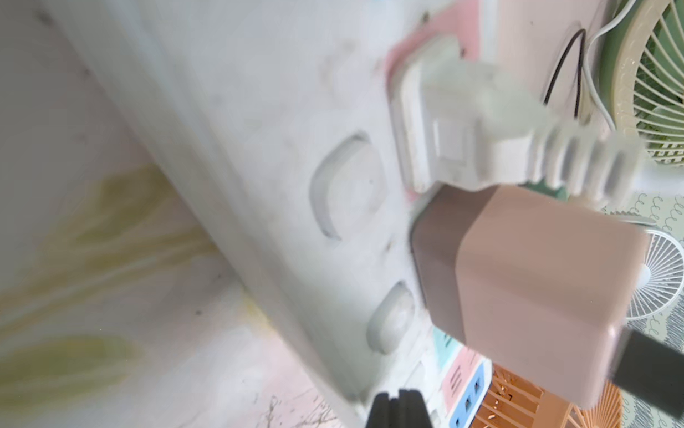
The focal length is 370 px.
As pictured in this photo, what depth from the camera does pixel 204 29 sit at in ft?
0.146

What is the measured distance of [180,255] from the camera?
0.079 metres

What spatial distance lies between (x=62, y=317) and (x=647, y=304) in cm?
59.2

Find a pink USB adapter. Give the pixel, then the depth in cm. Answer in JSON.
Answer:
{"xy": [535, 293], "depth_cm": 7.1}

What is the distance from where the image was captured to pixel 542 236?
0.244 ft

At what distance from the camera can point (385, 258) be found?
8.1 cm

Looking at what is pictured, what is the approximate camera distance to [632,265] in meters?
0.067

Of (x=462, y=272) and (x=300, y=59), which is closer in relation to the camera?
(x=300, y=59)

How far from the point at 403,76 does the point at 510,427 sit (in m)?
0.278

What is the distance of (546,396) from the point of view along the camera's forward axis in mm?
242

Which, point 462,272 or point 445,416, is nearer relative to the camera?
point 462,272

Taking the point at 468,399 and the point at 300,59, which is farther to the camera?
the point at 468,399

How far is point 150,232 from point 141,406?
36mm

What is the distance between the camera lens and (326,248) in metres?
0.068

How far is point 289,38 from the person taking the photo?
0.051 m

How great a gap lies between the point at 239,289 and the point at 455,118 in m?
0.061

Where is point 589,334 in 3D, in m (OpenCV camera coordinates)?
(0.049, 0.022, 0.067)

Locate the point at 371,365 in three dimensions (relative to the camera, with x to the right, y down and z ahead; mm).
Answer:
(8, 34, 91)
